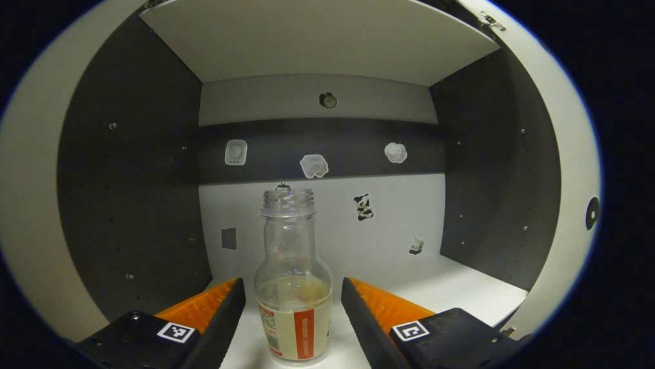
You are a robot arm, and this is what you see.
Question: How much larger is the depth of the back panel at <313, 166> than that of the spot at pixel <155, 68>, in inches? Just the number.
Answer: 6.9

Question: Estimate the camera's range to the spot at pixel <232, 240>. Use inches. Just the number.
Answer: 11.7

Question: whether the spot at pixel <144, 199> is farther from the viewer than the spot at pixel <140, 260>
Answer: yes

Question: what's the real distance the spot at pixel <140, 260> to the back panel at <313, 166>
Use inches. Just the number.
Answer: 11.0

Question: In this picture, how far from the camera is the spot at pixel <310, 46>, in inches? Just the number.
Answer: 10.0

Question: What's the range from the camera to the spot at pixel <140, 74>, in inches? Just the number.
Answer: 4.8

